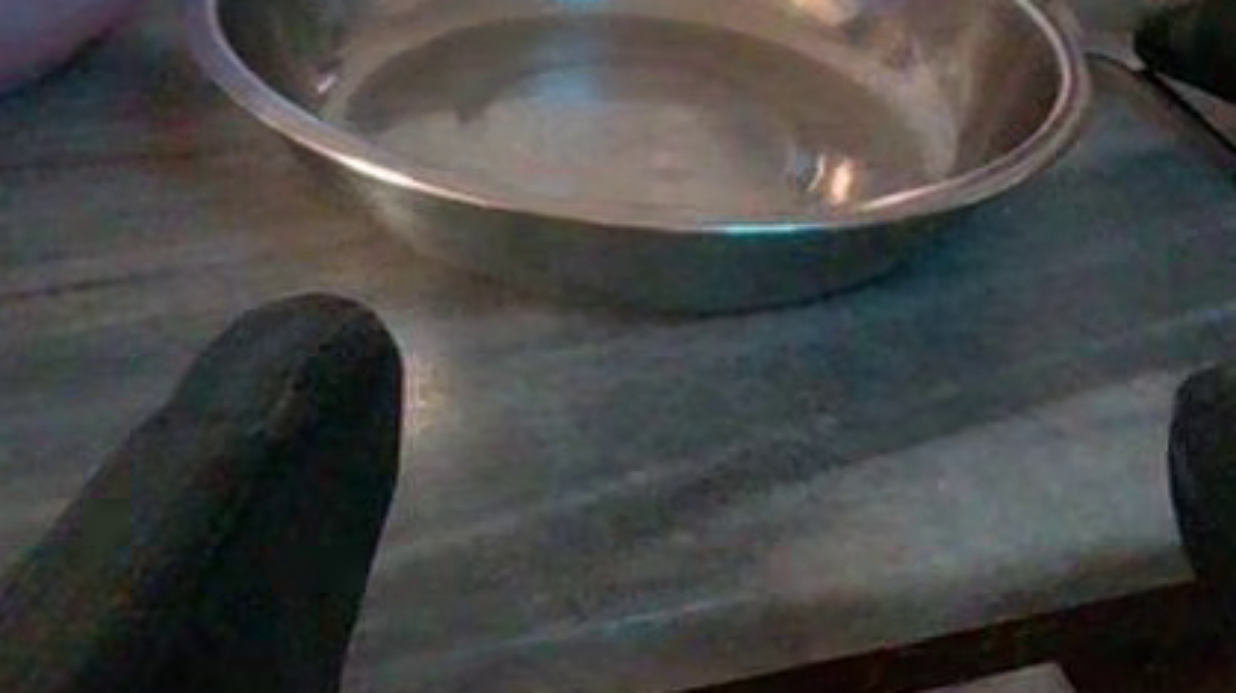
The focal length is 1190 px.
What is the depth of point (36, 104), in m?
0.21
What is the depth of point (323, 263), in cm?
18.5
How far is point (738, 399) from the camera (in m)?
0.17
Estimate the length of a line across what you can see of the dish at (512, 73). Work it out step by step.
Actual size ~ 13.9 cm
Edges: (184, 29), (1064, 147)
Apparent size = sqrt((1064 - 184)**2 + (147 - 29)**2) = 888 px
